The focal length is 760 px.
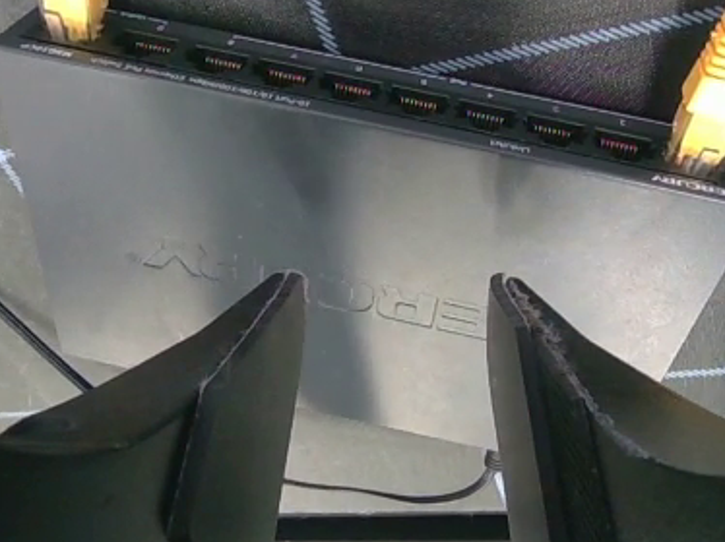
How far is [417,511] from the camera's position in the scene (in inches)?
11.61

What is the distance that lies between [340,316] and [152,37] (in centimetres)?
7.8

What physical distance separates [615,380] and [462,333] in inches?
3.58

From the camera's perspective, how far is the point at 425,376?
19.8cm

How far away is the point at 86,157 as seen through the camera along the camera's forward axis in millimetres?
170

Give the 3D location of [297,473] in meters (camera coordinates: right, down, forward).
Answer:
(-0.024, 0.075, 0.292)

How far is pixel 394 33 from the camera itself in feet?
0.523

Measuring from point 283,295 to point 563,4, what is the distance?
8.0cm

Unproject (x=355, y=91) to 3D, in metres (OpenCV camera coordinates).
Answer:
(-0.001, -0.039, 0.162)

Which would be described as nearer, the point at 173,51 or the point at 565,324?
the point at 565,324

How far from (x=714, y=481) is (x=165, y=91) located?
0.133 metres

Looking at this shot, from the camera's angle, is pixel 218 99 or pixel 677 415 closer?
pixel 677 415

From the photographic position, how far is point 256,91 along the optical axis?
0.498 feet

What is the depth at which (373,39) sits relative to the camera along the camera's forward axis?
16.2 cm

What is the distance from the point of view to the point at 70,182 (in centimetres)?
17.6

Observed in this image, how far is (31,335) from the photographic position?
266mm

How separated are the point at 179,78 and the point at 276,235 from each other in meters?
0.042

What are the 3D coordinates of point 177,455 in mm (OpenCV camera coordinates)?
(-17, 17, 73)

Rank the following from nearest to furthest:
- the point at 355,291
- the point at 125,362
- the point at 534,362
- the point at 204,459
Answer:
the point at 204,459 → the point at 534,362 → the point at 355,291 → the point at 125,362

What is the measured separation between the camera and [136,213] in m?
0.179

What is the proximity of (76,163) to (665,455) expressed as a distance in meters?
0.144

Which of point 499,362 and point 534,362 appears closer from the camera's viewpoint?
point 534,362

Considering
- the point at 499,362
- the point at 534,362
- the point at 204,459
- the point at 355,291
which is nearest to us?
the point at 204,459
